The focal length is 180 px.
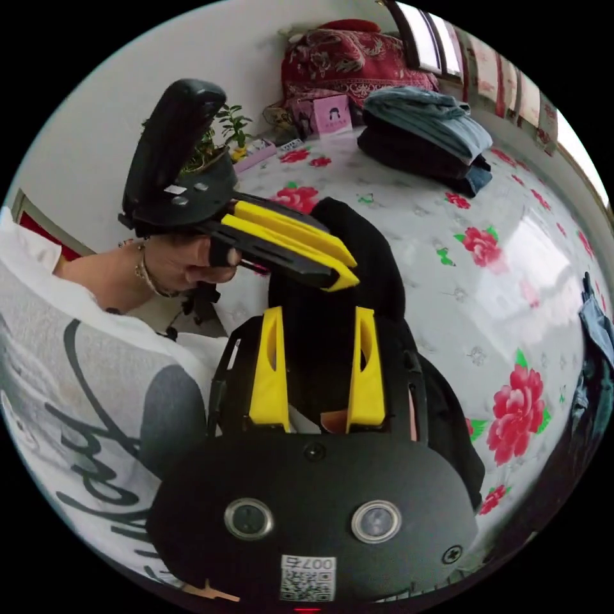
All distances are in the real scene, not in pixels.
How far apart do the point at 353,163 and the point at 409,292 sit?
61.8 centimetres

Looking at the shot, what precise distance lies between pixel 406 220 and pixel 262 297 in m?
0.462

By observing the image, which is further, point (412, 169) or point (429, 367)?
point (412, 169)

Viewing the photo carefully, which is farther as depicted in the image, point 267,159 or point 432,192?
point 267,159

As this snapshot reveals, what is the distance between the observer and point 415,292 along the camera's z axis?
36.0cm

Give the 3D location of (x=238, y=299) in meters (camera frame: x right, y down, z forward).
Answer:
(-0.180, -0.032, 0.465)

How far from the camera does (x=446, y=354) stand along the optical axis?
29.8 cm

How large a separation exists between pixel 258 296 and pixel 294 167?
2.174 feet

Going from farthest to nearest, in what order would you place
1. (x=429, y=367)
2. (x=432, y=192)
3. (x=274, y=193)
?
(x=274, y=193) → (x=432, y=192) → (x=429, y=367)

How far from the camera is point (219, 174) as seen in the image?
0.593m

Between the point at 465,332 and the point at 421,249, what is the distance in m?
0.230

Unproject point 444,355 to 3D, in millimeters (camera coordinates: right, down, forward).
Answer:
(289, 90, 299)

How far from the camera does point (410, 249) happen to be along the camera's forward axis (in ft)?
1.309

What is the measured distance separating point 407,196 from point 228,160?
2.429 feet

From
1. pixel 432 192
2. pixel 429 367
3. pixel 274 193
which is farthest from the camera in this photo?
pixel 274 193

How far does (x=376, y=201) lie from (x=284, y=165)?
53.4cm

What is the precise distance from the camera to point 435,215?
41.3 cm

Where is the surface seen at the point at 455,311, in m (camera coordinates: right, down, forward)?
(0.339, -0.001, 0.319)

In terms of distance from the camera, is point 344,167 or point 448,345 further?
point 344,167

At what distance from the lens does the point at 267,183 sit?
2.190 ft

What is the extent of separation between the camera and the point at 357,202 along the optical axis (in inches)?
19.46

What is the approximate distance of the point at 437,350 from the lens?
30.7 cm

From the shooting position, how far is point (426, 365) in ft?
0.928
